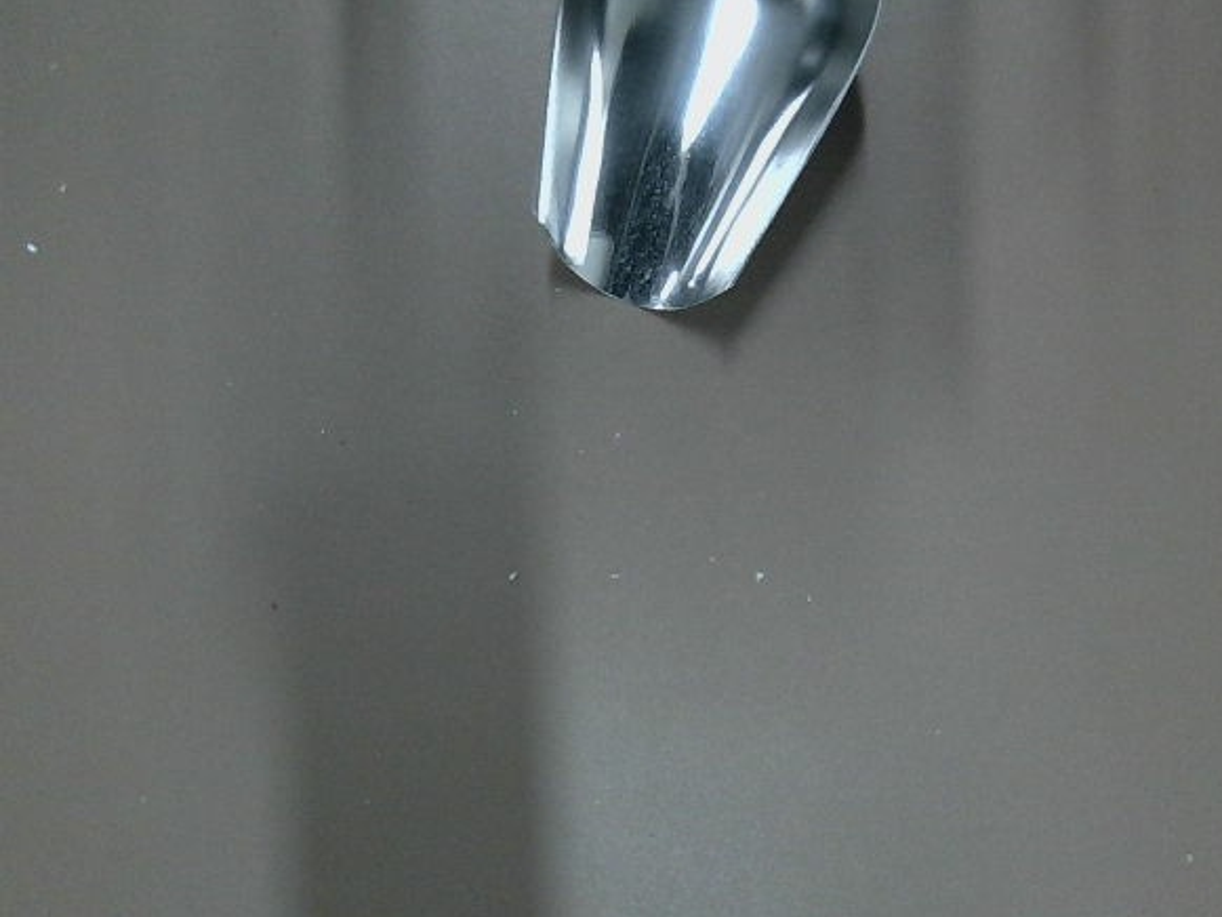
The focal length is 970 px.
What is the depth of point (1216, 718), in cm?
33.4
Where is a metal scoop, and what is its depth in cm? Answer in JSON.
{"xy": [703, 76], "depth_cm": 30.9}
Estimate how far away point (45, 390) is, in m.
0.34
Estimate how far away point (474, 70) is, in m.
0.33
